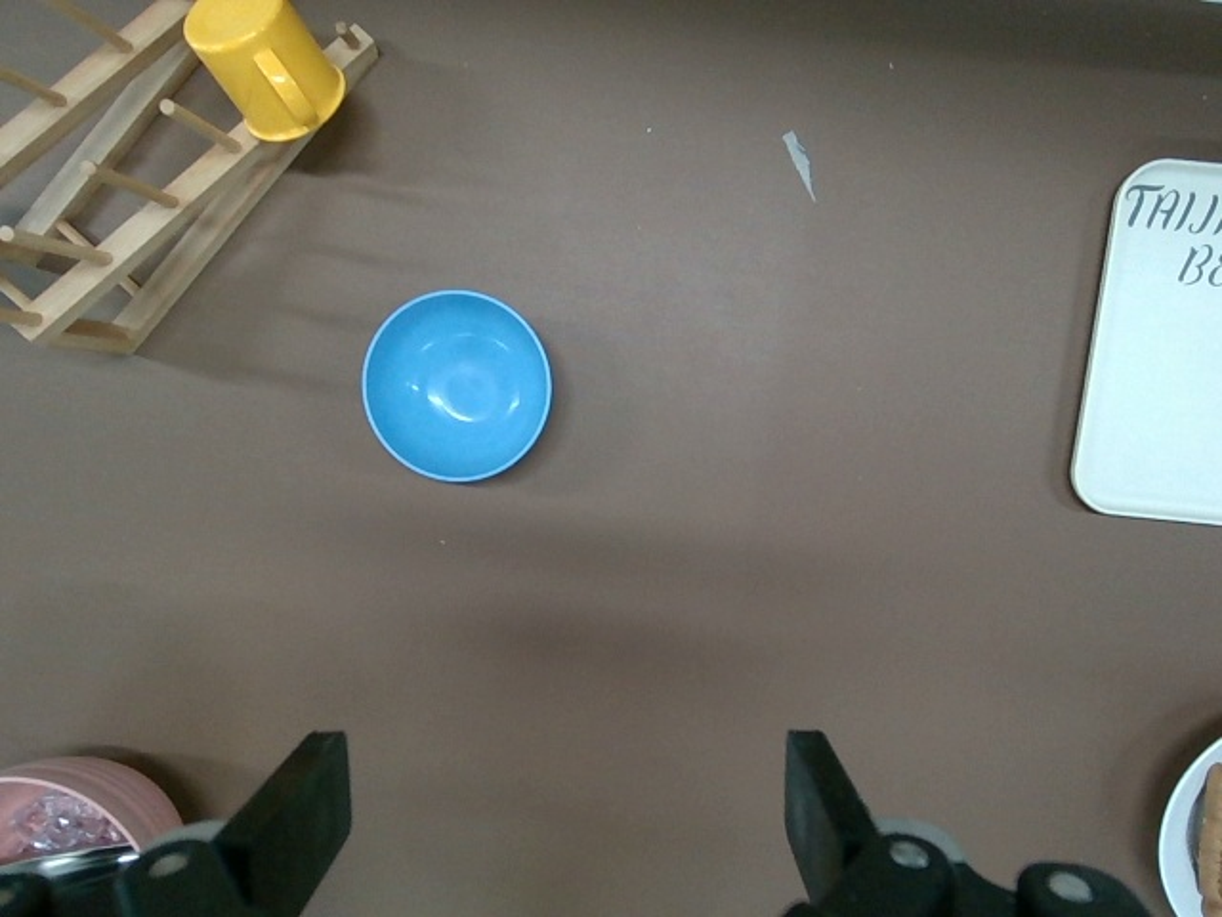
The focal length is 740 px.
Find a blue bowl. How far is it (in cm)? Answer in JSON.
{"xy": [455, 388], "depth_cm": 55.9}
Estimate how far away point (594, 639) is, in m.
0.588
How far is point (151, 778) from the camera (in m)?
0.607
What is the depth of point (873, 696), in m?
0.587
